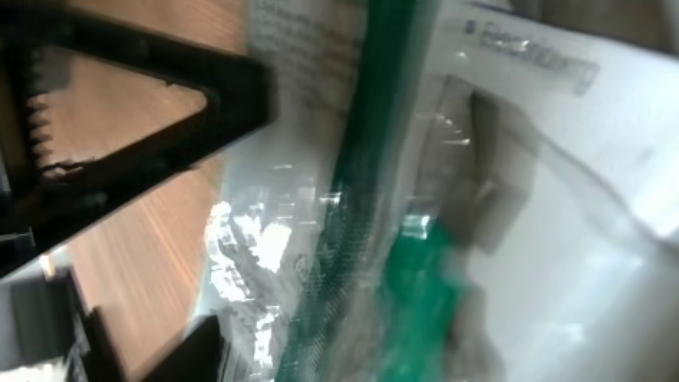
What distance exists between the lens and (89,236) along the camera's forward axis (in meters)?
0.406

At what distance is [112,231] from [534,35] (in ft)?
1.062

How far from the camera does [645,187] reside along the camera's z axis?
0.062 metres

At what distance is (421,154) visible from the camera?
90 mm

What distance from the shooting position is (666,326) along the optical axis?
6.0 cm

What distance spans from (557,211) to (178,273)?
0.614 ft

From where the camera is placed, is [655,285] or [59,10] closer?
[655,285]

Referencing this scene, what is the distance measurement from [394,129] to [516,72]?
27 mm

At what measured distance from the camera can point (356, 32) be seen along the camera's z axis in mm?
92

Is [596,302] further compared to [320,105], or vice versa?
[320,105]

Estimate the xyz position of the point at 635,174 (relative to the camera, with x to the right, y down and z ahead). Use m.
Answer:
(0.039, -0.002, 0.063)

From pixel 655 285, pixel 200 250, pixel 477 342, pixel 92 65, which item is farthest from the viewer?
pixel 92 65

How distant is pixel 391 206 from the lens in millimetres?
96

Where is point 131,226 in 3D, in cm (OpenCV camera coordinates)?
(-12.7, 2.1, 28.0)

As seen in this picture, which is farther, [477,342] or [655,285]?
[477,342]

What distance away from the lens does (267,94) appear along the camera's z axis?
0.112 m

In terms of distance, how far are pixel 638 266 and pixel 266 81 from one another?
0.272 ft

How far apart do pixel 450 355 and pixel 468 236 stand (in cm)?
2.1

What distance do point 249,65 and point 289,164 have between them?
0.026m

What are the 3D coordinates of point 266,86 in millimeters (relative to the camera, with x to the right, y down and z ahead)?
(-18, -25, 111)

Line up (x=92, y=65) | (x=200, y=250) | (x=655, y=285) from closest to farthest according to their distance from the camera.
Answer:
(x=655, y=285)
(x=200, y=250)
(x=92, y=65)

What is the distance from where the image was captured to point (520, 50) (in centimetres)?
7.2

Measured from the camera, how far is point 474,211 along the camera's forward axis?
0.279 ft
